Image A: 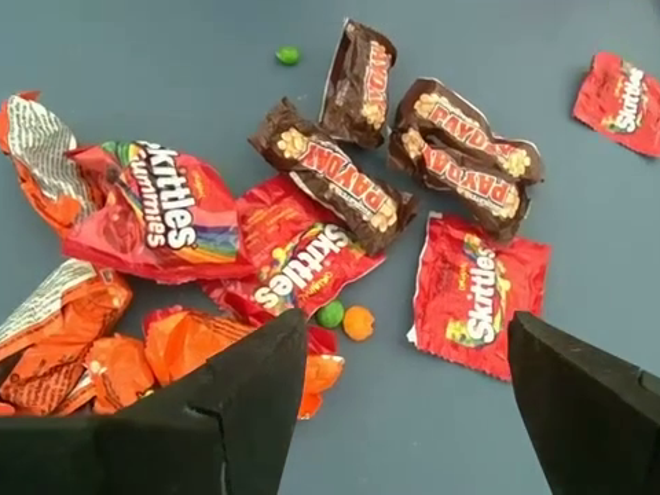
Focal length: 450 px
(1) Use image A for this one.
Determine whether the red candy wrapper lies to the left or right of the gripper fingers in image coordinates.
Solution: right
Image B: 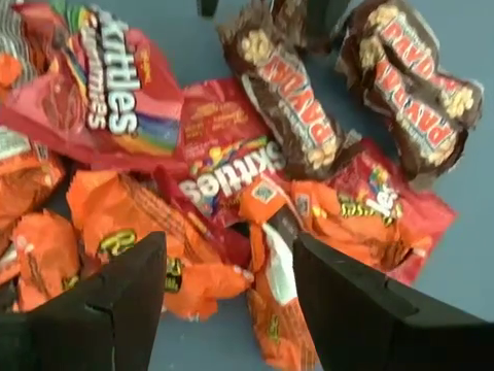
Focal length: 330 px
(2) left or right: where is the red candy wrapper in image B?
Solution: left
